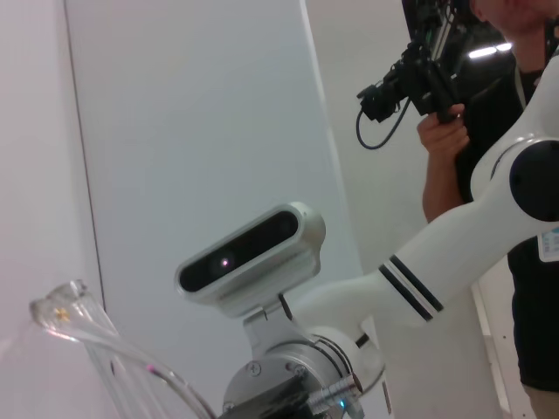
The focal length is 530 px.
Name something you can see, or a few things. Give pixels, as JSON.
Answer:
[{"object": "person", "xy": [489, 105]}]

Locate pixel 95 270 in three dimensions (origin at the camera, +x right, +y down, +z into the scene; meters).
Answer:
(-0.272, 0.089, 0.818)

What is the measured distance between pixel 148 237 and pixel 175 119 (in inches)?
7.58

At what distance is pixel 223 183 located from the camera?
0.808 metres

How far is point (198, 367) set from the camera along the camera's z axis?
30.48 inches

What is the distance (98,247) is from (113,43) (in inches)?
13.54

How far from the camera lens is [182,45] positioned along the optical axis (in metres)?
0.862

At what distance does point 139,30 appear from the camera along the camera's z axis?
890 mm

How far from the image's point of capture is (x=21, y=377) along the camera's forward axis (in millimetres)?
604

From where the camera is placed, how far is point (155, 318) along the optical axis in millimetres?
800

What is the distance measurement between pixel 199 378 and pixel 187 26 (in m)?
0.550

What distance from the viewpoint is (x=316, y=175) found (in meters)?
0.774

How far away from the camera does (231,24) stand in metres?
0.846

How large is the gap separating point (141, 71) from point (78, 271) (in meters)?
0.339

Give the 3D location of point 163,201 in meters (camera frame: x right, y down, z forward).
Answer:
(-0.171, -0.017, 0.828)
